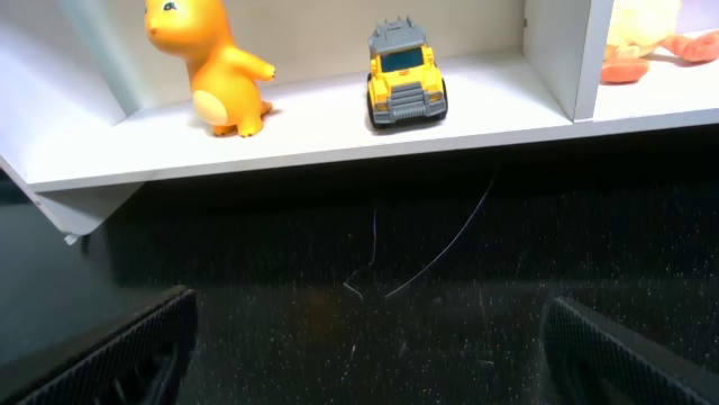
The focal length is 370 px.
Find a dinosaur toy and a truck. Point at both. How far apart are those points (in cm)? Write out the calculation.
Dinosaur toy: pixel (208, 68), depth ≈ 32.4 cm
Truck: pixel (407, 77), depth ≈ 27.5 cm
Offset across the image ≈ 17.2 cm
Depth offset = 32.4 - 27.5 = 4.9 cm
Distance = √(offset across the image² + depth offset²) = √(17.2² + 4.9²) = 17.9 cm
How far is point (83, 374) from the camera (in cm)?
6.3
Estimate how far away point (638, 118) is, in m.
0.250
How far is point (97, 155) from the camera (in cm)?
41.5
